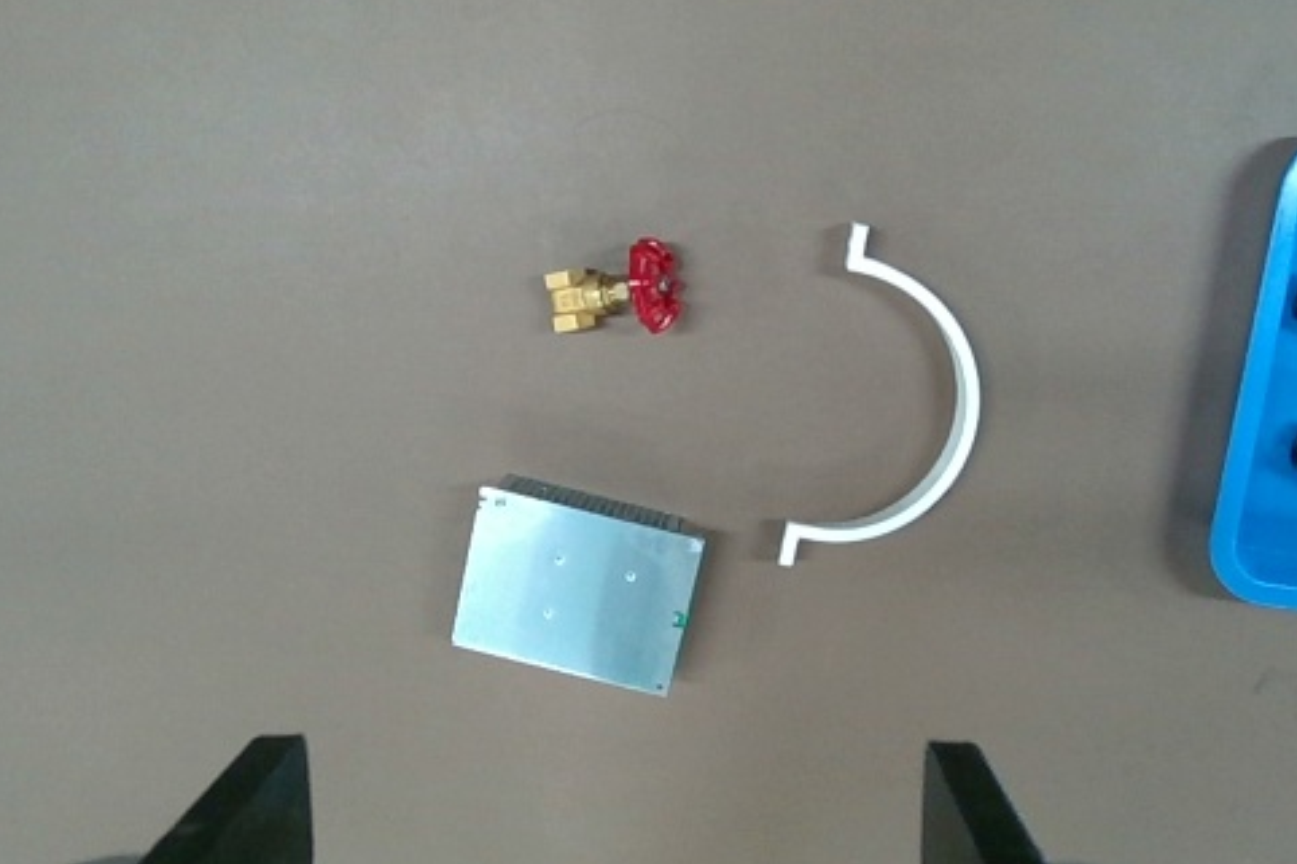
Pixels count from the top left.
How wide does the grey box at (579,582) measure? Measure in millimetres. Probably around 131 millimetres.
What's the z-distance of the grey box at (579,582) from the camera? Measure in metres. 0.596 metres.
